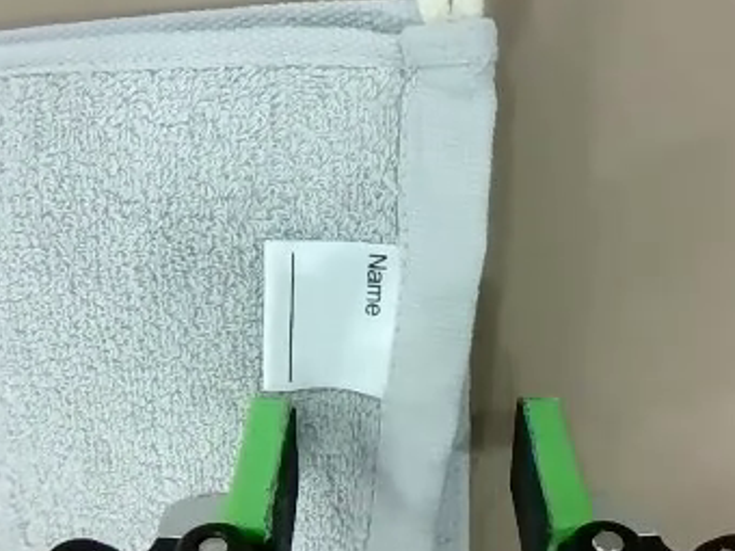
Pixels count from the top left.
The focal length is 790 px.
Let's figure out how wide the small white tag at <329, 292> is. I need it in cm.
I'd say 2.6 centimetres.
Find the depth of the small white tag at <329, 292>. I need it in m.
It's roughly 0.155 metres from the lens.
